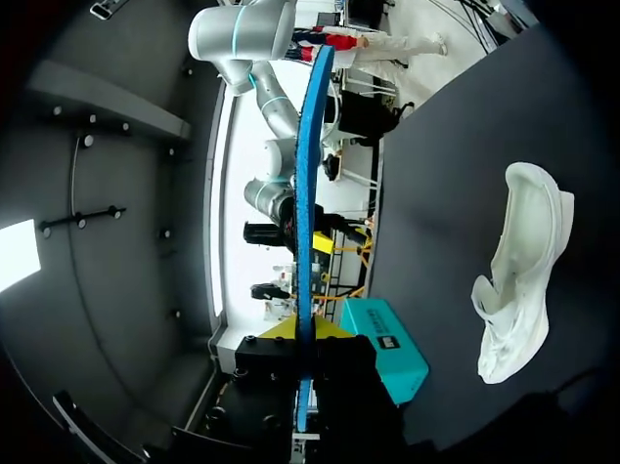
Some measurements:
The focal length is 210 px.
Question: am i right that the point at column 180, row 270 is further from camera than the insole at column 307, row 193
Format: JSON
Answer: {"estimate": true}

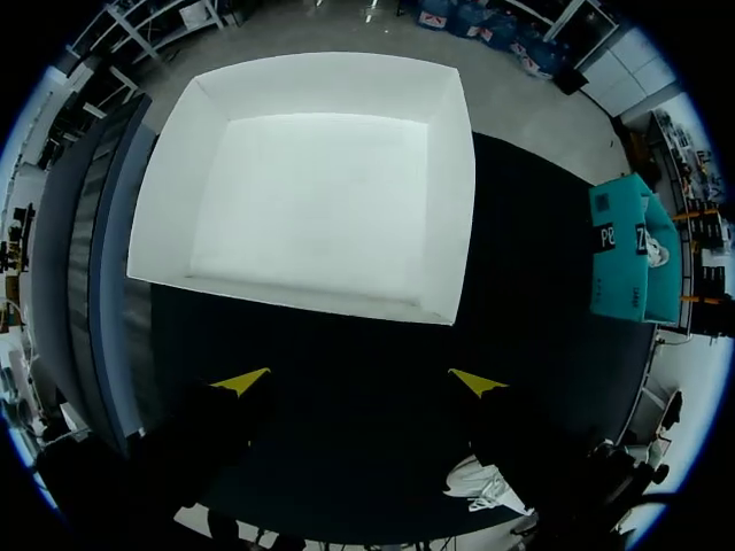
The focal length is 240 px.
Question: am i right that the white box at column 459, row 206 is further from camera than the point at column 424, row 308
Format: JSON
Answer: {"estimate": false}

